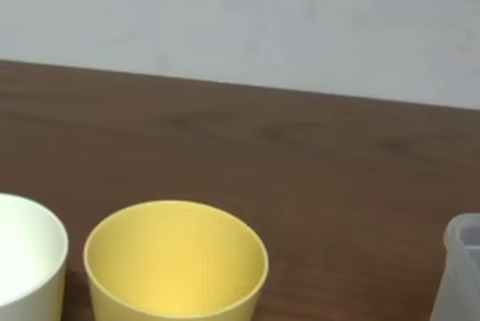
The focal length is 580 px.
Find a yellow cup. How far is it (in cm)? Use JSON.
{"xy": [172, 255], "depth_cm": 28.8}
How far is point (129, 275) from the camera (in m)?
0.284
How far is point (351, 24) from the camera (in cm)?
55.5
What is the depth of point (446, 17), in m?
0.550
